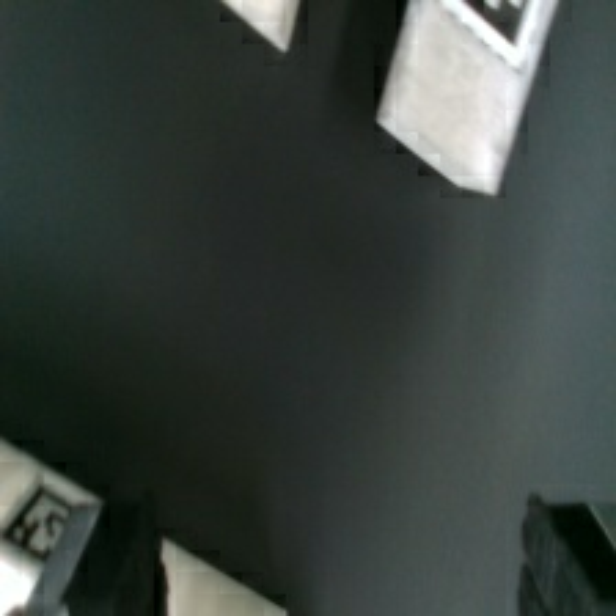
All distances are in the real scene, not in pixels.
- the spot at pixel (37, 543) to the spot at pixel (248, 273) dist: 8.1 centimeters
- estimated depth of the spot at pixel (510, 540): 15.9 centimeters
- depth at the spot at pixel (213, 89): 14.1 centimeters
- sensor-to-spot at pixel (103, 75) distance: 14.1 centimeters
